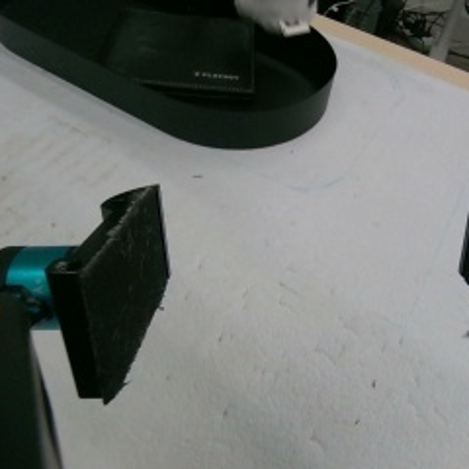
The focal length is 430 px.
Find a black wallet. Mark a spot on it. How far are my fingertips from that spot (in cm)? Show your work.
Where the fingertips would meet: at (314, 258), depth ≈ 11.2 cm
Black wallet: at (184, 53), depth ≈ 32.1 cm
Ahead = object depth − fingertip depth = 32.1 − 11.2 = 20.9 cm
Right of the fingertips ≈ -8.2 cm
Down from the fingertips ≈ -14.3 cm
Distance = √(ahead² + right² + down²) = √(20.9² + (-8.2)² + (-14.3)²) = 26.6 cm
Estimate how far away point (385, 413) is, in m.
0.184
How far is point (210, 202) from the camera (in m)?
0.248
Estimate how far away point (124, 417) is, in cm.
17.0
